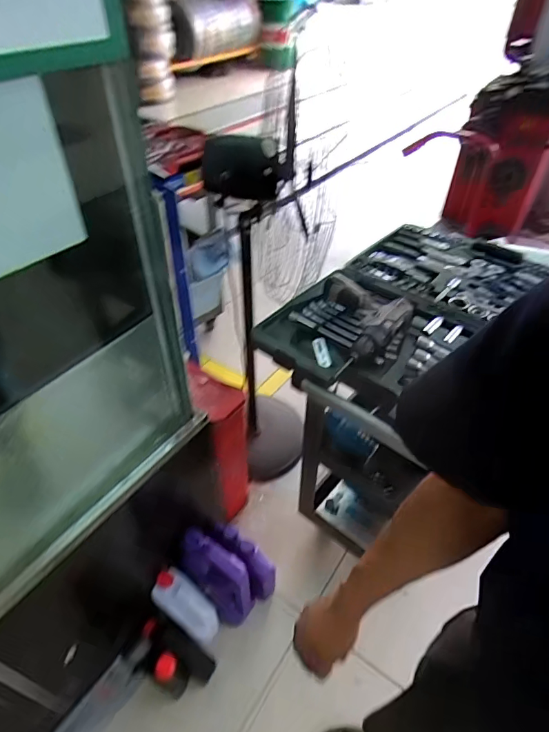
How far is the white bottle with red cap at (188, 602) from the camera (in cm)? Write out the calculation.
Endpoints: (157, 577), (215, 636)
Physical size ≈ 21.4 cm
Size in pixels = √((215 - 157)² + (636 - 577)²) = 83 px
Focal length ≈ 440 px
Depth = focal length × physical size / size in pixels = 440 × 21.4 / 83 = 113.4 cm
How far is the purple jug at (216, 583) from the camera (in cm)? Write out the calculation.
Endpoints: (187, 532), (248, 616)
Physical size ≈ 27.8 cm
Size in pixels = √((248 - 187)² + (616 - 532)²) = 104 px
Depth = focal length × physical size / size in pixels = 440 × 27.8 / 104 = 117.6 cm
